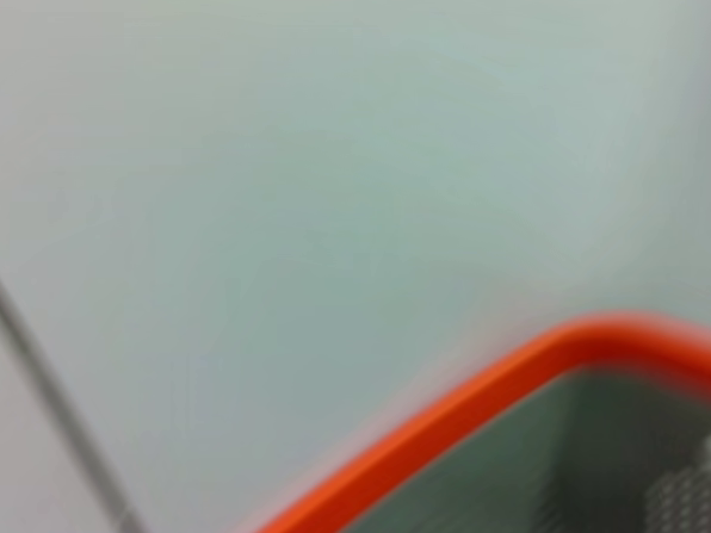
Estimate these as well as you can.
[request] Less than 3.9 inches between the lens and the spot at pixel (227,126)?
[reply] no
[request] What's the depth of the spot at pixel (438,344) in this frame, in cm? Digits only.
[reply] 34.3
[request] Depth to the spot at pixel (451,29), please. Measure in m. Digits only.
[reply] 0.289
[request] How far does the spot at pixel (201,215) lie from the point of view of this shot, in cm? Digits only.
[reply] 25.2
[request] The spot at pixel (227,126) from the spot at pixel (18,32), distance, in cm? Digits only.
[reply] 6.9
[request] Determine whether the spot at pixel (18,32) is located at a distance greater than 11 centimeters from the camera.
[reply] yes
